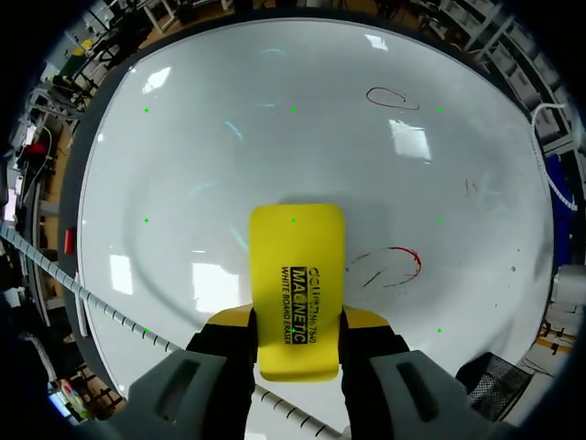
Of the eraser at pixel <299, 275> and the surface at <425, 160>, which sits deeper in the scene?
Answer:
The surface at <425, 160>.
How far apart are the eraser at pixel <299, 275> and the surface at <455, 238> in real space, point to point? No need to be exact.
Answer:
Approx. 5in.
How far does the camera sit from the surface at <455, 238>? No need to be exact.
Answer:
Approx. 5in.
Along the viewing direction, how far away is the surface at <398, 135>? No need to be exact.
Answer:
Approx. 5in.
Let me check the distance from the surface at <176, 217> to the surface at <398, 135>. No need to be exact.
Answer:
Approx. 7in.
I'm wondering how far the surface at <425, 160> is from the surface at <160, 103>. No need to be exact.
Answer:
Approx. 10in.
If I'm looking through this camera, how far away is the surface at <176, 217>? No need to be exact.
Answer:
Approx. 5in.
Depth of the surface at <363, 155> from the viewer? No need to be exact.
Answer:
Approx. 5in.
